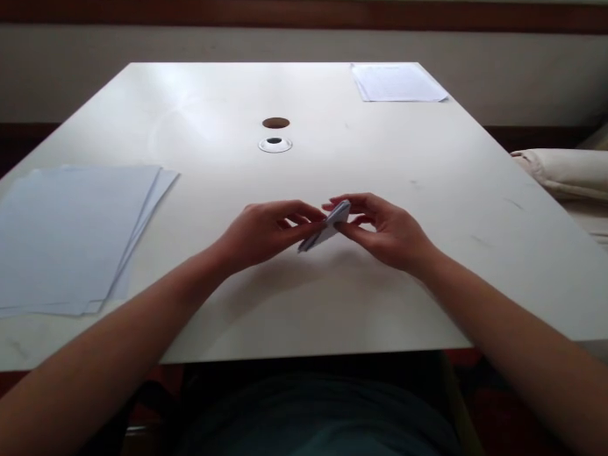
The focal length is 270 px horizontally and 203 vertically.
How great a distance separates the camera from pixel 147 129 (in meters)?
0.56

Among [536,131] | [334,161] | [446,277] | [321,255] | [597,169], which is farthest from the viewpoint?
[536,131]

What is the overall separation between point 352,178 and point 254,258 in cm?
26.8

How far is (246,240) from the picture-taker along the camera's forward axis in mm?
283

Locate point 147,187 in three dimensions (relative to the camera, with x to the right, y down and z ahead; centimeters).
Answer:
(-25.8, -9.1, 44.8)

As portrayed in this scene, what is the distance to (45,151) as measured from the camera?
1.711ft

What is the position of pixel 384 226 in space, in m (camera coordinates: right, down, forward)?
(0.086, -0.003, 0.295)

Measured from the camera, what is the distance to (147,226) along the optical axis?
1.320 feet

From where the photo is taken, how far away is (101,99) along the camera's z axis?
65.0cm

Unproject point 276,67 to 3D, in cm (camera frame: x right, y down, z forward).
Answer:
(-8.6, -65.3, 77.5)

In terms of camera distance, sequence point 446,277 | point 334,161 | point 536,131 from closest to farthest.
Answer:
point 446,277 → point 334,161 → point 536,131

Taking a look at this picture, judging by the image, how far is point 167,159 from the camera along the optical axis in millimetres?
497

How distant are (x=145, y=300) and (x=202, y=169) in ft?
1.03

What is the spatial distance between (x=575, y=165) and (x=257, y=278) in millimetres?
1104

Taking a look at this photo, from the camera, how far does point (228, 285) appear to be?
0.33 meters

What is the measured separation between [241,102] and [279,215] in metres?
0.54

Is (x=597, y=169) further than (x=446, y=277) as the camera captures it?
Yes

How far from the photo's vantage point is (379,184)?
0.45 metres

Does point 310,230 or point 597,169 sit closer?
point 310,230

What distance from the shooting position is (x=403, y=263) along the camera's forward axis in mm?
290

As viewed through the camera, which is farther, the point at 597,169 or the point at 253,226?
the point at 597,169

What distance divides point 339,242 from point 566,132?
2.56 m

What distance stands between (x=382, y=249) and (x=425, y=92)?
0.66 metres
